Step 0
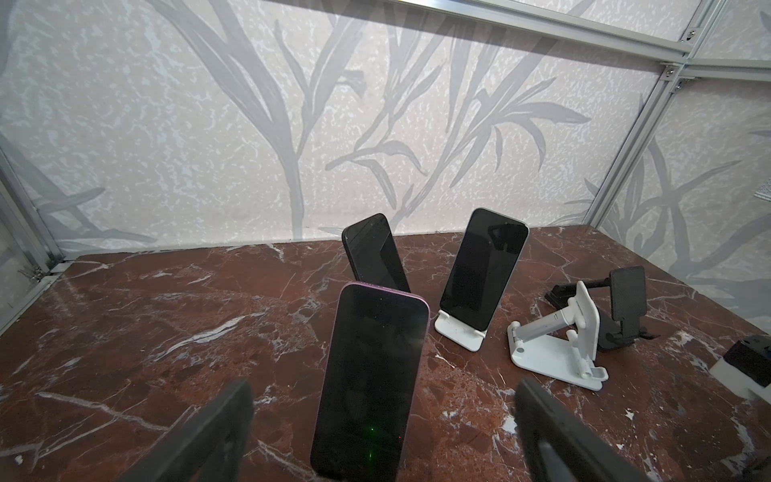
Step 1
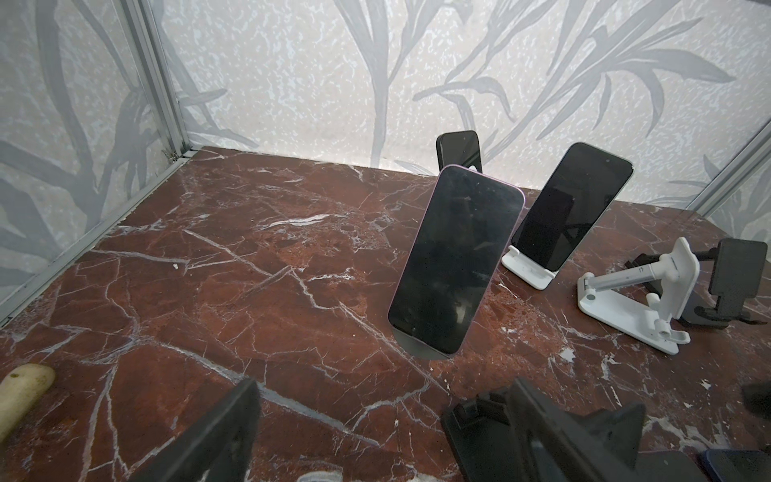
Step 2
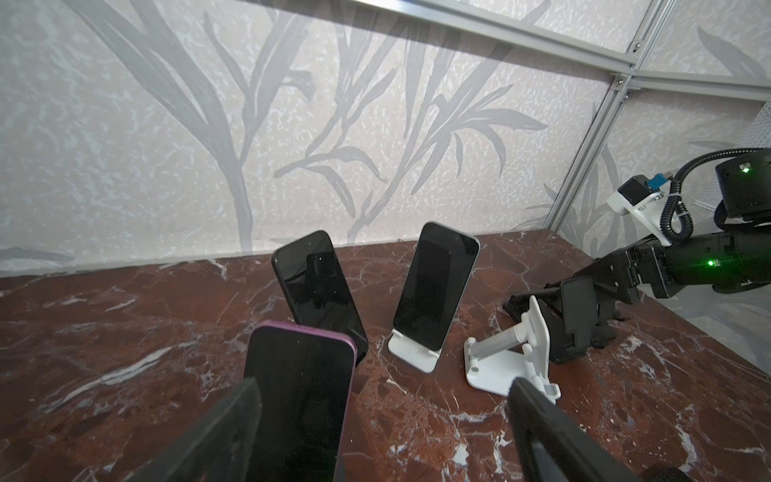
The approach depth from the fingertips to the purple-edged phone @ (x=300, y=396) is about 5.1cm.
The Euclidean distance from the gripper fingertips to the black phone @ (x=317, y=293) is 19.4cm.
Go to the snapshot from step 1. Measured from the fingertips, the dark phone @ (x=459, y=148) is 27.9cm away.
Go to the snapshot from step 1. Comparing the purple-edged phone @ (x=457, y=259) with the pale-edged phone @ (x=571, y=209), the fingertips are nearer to the purple-edged phone.
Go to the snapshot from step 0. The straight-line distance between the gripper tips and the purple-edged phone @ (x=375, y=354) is 11.6cm.
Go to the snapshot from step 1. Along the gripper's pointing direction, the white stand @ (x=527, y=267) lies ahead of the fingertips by 26.5cm.
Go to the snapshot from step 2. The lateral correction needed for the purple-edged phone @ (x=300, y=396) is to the left.
